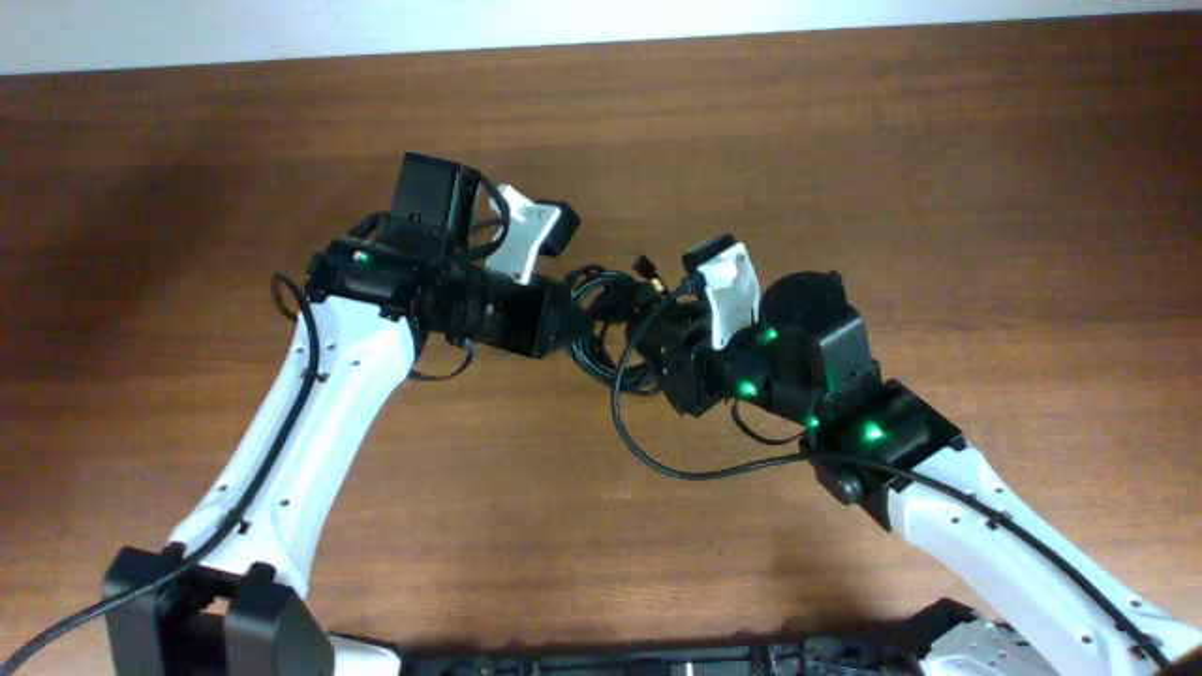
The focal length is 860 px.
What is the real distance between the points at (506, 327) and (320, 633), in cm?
28.4
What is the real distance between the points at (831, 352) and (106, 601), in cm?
43.2
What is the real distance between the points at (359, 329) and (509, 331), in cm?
18.2
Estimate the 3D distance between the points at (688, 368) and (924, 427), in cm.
17.9
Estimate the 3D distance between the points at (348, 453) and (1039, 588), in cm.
39.6
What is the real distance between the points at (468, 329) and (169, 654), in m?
0.296
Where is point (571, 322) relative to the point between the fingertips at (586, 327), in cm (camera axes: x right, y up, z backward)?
-1.3, 0.5, 0.7
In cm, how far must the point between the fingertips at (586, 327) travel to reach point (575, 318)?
2.6
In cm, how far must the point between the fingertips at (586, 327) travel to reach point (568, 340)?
3.4
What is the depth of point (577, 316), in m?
0.749
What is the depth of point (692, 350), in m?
0.658
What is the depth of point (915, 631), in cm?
70.2
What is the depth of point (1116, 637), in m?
0.444
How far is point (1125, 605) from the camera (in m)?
0.455
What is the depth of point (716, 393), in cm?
69.8
